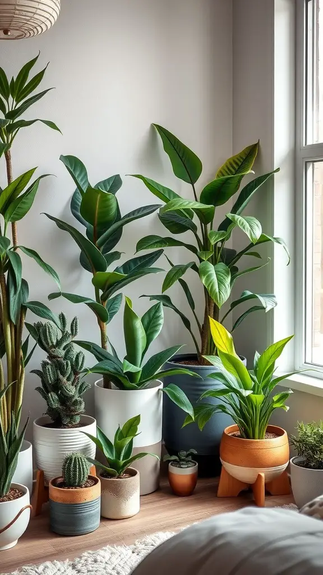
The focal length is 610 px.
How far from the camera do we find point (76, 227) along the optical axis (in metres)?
2.92

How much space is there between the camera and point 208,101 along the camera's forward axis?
10.7 ft

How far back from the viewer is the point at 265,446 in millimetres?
2498

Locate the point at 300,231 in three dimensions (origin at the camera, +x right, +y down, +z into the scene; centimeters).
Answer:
(69, -28, 303)

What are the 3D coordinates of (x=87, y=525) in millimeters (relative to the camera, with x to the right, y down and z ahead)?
(-279, 901, 2293)

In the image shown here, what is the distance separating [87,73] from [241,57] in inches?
34.0

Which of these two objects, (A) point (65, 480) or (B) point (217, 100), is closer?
(A) point (65, 480)

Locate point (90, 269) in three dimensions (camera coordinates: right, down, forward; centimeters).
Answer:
(-33, -8, 281)

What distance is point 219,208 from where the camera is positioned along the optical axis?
3.30 metres

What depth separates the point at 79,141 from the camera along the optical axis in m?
2.91

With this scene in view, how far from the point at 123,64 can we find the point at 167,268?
1.04 m

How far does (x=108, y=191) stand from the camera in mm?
2836

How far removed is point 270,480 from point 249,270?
935mm

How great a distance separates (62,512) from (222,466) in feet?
2.41

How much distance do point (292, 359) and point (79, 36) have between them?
1.90 meters

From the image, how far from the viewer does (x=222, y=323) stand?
11.0ft

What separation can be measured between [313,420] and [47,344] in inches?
50.1

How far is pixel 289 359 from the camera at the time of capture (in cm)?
307

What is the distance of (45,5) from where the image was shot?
215cm

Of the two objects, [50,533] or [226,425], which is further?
[226,425]

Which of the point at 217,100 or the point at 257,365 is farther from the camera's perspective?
the point at 217,100
